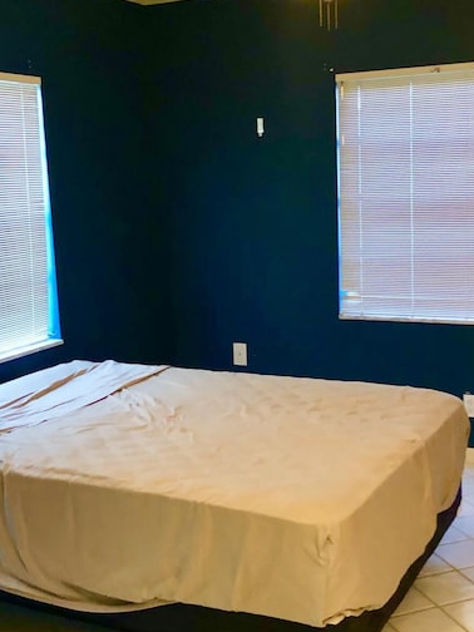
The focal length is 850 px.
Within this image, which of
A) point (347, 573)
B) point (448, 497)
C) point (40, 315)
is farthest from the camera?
point (40, 315)

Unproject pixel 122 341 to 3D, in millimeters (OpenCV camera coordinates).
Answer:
(-622, 139, 4631)

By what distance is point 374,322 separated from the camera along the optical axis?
439cm

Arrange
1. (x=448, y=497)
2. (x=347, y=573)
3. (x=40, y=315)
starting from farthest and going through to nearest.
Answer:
(x=40, y=315) > (x=448, y=497) > (x=347, y=573)

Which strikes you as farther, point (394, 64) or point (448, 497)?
point (394, 64)

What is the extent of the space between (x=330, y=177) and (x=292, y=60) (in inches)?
24.8

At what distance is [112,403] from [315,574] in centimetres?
134

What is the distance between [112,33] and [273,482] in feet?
9.54

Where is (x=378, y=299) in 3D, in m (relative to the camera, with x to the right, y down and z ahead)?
(0.73, -0.09, 4.38)

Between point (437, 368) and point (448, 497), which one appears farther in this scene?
point (437, 368)

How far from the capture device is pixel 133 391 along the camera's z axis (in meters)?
3.40

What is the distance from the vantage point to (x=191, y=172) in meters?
4.70

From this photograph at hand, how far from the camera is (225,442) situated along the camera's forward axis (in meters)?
2.77

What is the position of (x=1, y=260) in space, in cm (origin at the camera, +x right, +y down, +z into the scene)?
(-104, -25, 379)

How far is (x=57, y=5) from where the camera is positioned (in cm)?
402

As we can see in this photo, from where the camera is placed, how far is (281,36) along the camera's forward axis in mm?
4350

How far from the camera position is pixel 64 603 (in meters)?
2.53

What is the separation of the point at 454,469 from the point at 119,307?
2.15 metres

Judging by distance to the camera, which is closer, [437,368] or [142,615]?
[142,615]

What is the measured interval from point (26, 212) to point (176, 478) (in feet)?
6.28

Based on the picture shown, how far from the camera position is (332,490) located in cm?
233

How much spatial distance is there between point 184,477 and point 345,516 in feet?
1.66

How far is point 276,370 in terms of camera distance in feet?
15.3
